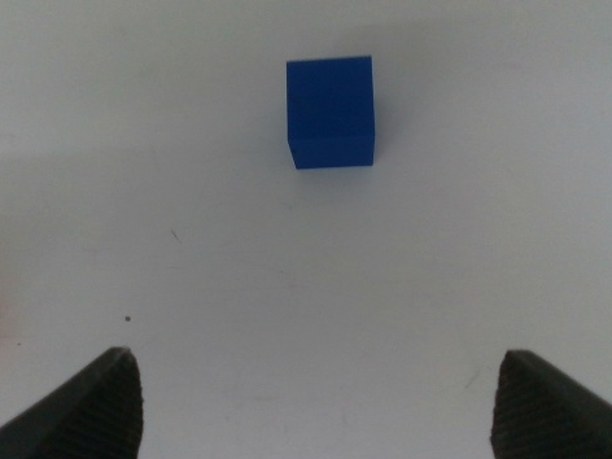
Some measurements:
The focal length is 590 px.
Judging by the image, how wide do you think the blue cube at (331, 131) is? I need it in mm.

47 millimeters

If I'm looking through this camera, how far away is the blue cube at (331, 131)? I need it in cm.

32.7 centimeters

